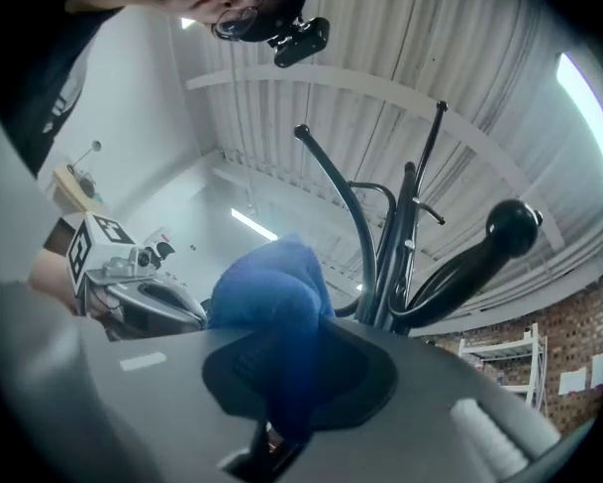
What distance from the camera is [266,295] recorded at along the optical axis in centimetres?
8.1

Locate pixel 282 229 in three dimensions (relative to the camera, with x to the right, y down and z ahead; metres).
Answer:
(-0.401, -0.254, 3.159)

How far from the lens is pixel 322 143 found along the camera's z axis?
59.38 inches

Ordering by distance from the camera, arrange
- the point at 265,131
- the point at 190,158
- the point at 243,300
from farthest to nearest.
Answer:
1. the point at 190,158
2. the point at 265,131
3. the point at 243,300

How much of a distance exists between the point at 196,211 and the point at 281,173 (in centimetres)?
220.7

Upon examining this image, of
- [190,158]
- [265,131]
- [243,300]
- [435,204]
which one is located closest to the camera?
[243,300]

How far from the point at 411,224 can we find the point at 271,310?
0.20 m

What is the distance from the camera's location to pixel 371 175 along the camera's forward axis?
1.49m

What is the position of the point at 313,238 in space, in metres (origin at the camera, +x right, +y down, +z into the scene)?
(0.226, -0.057, 2.836)

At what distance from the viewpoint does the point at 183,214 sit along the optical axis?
2647 mm

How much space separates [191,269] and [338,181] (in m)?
4.48

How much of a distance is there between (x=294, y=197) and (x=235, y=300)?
2.37 m

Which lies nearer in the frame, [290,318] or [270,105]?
[290,318]

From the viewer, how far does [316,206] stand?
2169 millimetres

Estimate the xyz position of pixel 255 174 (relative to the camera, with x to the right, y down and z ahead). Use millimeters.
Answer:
(-786, -1158, 2392)

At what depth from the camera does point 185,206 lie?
8.562 ft

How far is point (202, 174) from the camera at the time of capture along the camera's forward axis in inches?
101.12

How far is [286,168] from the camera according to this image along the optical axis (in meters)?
2.01

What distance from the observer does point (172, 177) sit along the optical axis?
210.8 cm

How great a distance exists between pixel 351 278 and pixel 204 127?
4250 mm

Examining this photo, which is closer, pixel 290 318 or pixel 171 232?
pixel 290 318

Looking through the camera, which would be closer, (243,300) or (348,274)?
(243,300)

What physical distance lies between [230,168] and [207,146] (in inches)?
26.37
